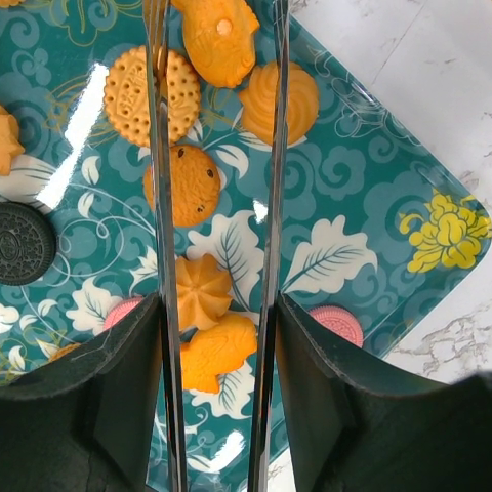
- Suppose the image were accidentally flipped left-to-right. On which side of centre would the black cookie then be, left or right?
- Right.
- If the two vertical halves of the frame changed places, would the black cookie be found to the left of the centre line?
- No.
